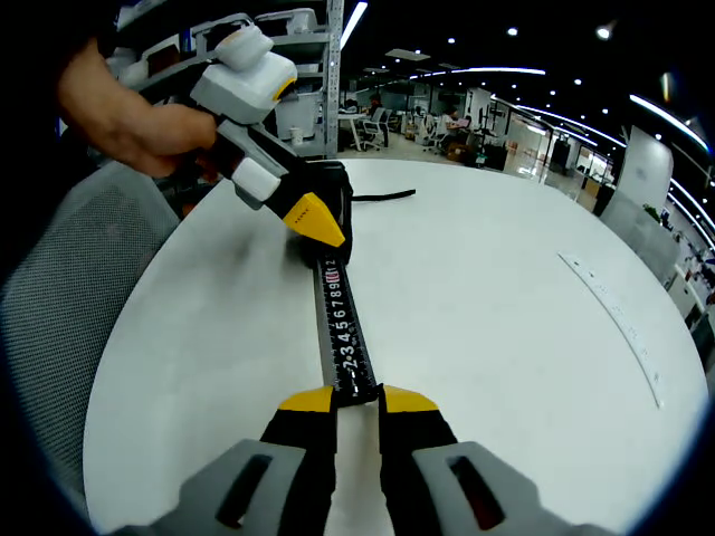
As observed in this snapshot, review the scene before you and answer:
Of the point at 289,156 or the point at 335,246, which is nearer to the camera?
the point at 335,246

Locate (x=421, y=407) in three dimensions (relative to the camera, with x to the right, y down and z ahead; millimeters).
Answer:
(24, 53, 82)

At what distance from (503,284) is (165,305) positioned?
33.3cm

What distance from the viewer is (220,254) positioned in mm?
227

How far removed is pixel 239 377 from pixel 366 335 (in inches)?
3.64

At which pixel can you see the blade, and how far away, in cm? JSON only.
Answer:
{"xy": [341, 324], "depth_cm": 14.9}

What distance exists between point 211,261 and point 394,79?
260.59 inches

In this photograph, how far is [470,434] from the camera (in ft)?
0.347

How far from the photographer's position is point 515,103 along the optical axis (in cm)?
372.3

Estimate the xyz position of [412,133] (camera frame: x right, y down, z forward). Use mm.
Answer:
(1210, -3410, 4846)

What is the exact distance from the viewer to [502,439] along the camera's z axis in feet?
0.328

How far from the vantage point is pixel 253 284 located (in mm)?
195

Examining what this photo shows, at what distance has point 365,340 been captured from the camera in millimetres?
159

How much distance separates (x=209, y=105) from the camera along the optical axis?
0.112 metres

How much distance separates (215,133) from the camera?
0.124 meters

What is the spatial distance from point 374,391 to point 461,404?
0.194ft

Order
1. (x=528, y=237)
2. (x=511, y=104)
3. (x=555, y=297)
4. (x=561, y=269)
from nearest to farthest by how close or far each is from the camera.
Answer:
(x=555, y=297) < (x=561, y=269) < (x=528, y=237) < (x=511, y=104)

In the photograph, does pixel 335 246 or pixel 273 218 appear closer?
pixel 335 246
